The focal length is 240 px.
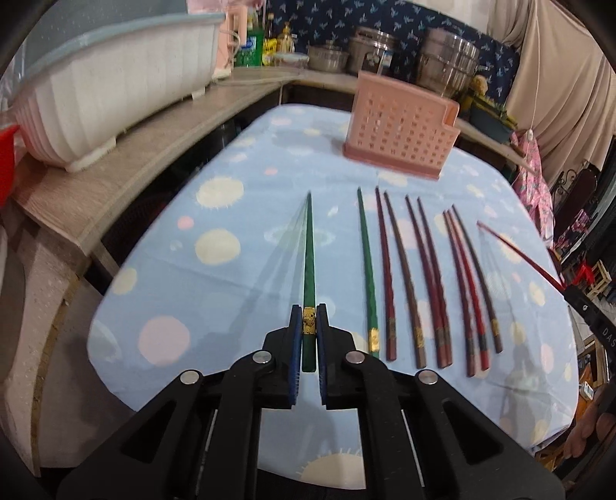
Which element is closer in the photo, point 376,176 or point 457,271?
point 457,271

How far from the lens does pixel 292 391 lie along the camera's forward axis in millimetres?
62

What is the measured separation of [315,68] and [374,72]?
10.12 inches

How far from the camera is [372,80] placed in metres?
0.264

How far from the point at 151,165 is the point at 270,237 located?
0.524ft

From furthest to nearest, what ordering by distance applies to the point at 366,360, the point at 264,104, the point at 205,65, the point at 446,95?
the point at 446,95 → the point at 264,104 → the point at 205,65 → the point at 366,360

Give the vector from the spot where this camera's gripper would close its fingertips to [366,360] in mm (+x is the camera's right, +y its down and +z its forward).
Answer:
(19, 3, -59)

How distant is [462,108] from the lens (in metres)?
0.753

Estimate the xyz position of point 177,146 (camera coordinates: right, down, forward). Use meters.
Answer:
(-0.161, -0.127, 0.238)

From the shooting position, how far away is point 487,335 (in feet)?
0.637

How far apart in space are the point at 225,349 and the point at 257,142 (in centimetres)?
33.1

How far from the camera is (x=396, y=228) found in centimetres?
27.4

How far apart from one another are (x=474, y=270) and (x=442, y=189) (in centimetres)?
16.7

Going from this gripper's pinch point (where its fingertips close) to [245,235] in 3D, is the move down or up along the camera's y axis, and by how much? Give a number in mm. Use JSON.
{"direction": "up", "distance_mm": 49}

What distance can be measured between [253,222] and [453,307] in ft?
0.778

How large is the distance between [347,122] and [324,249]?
0.393m

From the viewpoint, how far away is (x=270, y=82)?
0.470 meters

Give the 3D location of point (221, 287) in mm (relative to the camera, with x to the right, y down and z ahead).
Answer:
(-78, 34, 201)

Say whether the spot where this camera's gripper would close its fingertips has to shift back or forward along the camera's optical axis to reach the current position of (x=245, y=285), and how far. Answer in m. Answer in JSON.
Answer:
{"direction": "forward", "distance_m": 0.075}

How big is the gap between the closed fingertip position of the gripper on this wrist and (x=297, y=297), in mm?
76

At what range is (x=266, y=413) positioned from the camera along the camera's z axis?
5.50 inches

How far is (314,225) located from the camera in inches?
10.30

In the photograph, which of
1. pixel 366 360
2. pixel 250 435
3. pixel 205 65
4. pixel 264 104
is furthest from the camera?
pixel 264 104

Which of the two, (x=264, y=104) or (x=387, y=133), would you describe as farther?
(x=264, y=104)

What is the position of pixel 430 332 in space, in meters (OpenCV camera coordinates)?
(0.115, 0.079, 0.194)

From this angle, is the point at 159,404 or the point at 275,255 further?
the point at 275,255

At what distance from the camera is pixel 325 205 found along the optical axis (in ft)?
0.937
